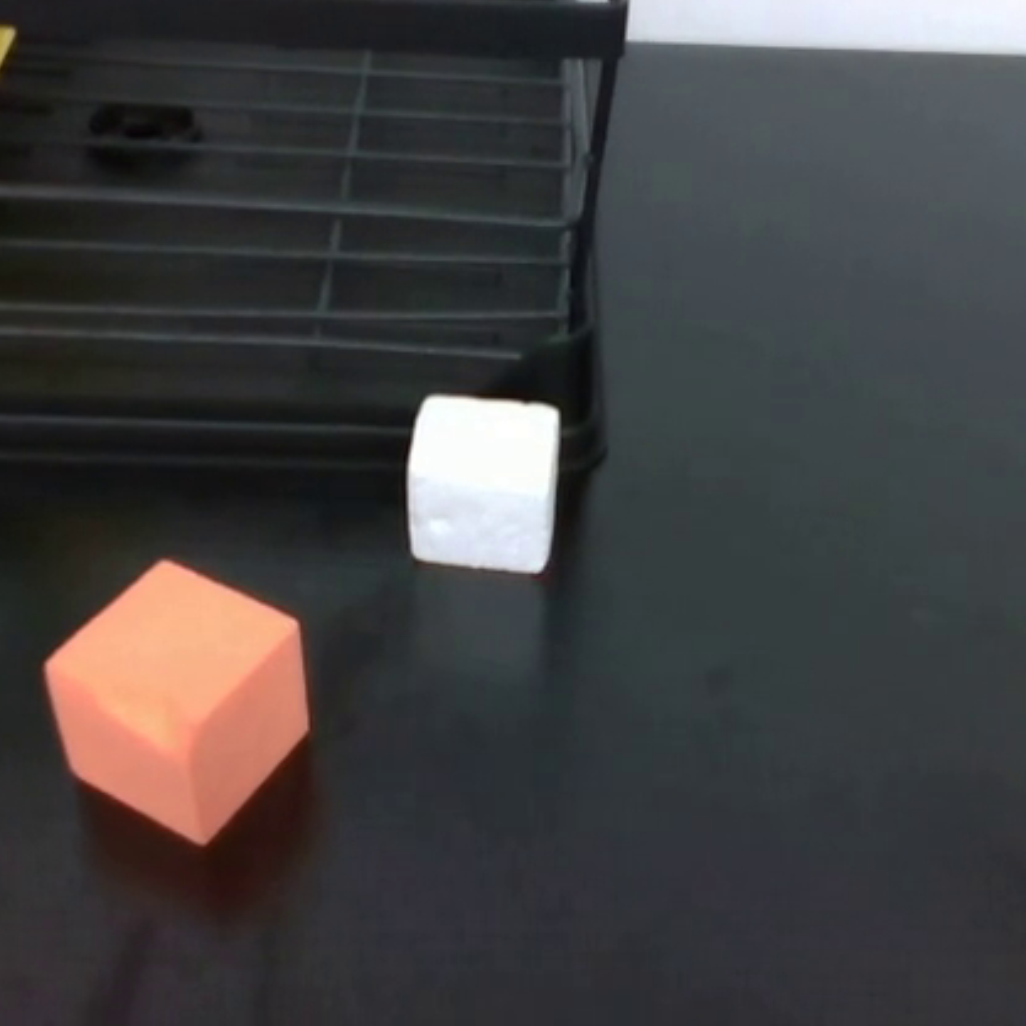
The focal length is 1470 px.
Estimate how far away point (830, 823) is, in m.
0.289
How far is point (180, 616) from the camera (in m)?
0.272
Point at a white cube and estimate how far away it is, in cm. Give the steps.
Location: (488, 483)
Edge pixels: (475, 569), (487, 399)
Span in pixels = √((487 - 475)² + (569 - 399)²) = 170 px
Actual span ≈ 3.8 cm
Depth = focal length × actual span / span in pixels = 1470 × 3.8 / 170 = 32.9 cm
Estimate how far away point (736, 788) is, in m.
0.292
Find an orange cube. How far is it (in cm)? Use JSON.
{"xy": [183, 697], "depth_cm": 25.8}
